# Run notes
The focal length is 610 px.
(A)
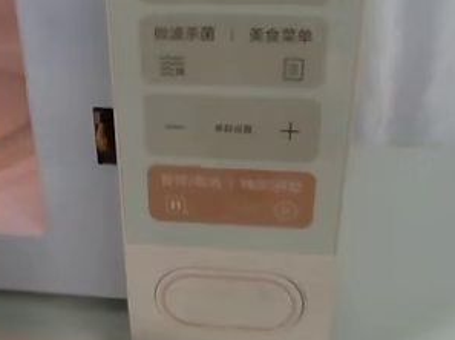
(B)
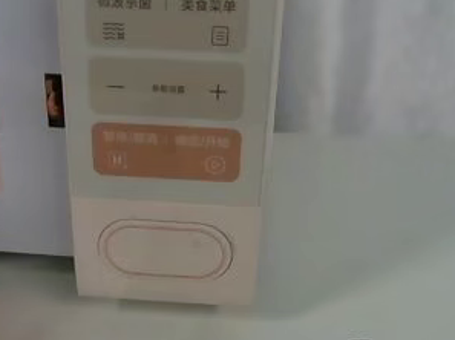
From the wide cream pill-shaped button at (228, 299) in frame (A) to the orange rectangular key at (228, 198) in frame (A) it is 4.6 cm.
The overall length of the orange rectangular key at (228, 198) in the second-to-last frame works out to 5.9 cm.
